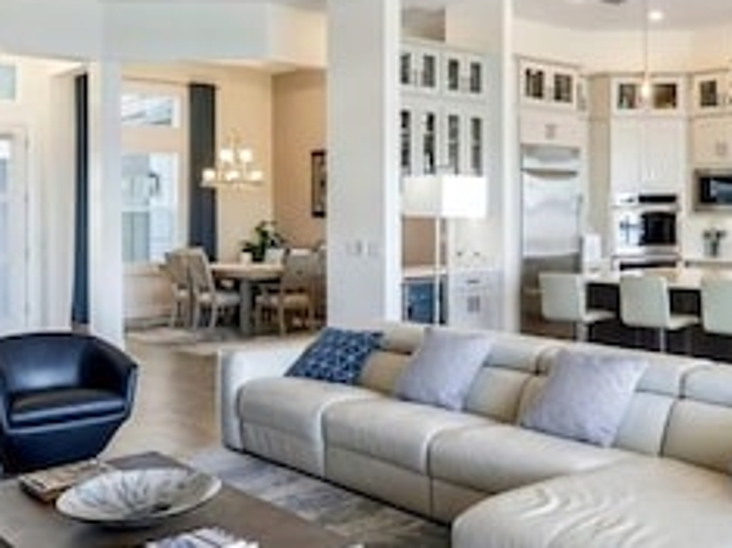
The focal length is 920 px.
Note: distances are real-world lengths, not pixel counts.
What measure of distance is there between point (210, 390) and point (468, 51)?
3.62 metres

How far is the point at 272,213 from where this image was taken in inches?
492

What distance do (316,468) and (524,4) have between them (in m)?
5.53

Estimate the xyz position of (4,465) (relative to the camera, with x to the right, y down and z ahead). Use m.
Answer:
(-1.81, 0.97, 5.00)

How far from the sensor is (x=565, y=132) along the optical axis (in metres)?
8.86

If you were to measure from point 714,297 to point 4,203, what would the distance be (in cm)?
802

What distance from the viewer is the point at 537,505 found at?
2920 millimetres

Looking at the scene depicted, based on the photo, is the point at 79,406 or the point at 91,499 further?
the point at 79,406

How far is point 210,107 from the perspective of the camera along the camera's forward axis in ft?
39.1

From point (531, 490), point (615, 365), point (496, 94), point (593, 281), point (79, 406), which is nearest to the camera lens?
point (531, 490)

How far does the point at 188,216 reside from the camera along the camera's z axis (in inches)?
469

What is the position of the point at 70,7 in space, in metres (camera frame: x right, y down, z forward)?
(-2.63, -2.42, 8.64)

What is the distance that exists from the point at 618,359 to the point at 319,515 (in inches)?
59.1

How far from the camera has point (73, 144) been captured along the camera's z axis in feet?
34.9

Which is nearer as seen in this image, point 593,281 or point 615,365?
point 615,365

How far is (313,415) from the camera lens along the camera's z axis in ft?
15.5

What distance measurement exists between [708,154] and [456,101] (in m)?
3.12

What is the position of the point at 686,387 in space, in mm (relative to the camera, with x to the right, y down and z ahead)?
(1323, 464, 3669)

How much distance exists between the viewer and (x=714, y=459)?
3.36m

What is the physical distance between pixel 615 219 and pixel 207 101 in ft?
18.0

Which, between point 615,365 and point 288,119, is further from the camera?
point 288,119

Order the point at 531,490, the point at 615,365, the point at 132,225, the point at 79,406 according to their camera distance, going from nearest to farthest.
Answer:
1. the point at 531,490
2. the point at 615,365
3. the point at 79,406
4. the point at 132,225

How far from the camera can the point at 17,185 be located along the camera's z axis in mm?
10805
